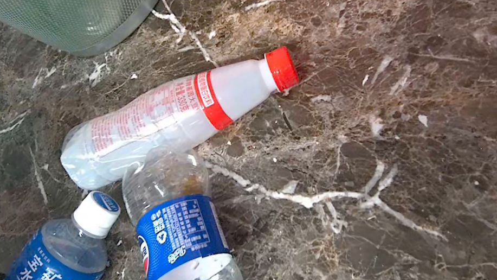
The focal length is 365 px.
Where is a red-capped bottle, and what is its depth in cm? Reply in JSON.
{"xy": [172, 110], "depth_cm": 28.1}
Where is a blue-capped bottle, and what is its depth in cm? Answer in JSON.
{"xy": [189, 252], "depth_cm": 23.1}
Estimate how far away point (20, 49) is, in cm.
52.8
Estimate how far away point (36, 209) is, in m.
0.395
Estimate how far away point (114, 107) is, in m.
0.393
